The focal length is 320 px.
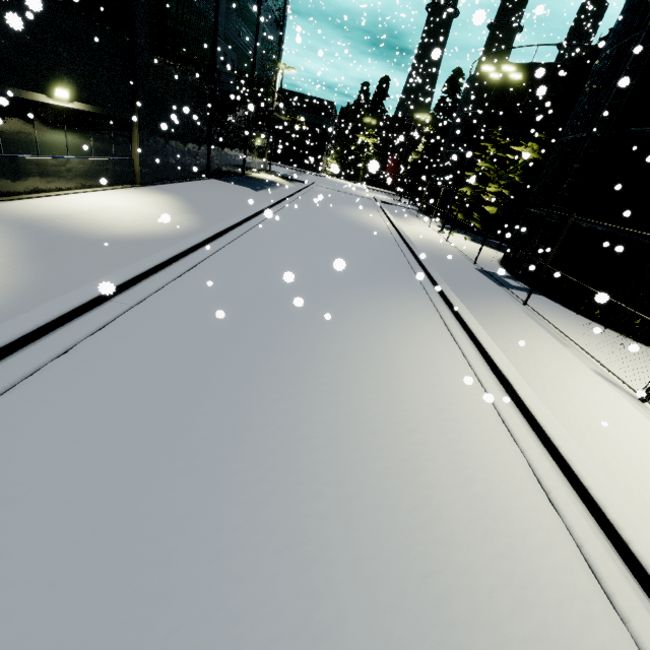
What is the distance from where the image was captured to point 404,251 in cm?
1527

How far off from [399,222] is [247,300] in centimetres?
2217

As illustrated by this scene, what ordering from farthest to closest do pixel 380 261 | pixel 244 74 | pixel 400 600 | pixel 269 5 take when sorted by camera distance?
1. pixel 269 5
2. pixel 244 74
3. pixel 380 261
4. pixel 400 600

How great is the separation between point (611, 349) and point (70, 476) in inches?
485

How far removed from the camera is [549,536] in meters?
3.57

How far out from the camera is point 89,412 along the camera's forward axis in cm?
364

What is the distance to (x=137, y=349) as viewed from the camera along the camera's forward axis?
4.79 m

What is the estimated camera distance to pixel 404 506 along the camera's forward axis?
137 inches

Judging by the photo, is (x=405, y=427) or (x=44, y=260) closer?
(x=405, y=427)

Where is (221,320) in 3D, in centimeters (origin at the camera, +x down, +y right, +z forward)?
(-9, -193, 609)

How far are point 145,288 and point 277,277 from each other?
330 centimetres

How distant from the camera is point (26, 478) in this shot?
9.48 feet

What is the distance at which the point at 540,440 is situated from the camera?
4.90m

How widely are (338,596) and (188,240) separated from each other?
8.59 meters

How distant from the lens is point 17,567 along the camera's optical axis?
2.36 meters

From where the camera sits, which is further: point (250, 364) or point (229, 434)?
point (250, 364)

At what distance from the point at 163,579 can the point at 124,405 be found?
202 cm

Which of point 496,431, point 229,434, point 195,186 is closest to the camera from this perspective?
point 229,434

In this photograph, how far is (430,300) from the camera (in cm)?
995

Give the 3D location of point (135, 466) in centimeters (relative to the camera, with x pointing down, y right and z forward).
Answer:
(140, -187, 321)

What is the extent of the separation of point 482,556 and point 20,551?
13.0 ft

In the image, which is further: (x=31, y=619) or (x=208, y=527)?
(x=208, y=527)

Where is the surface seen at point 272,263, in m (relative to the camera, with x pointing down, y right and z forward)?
(-1.82, -1.55, 9.64)
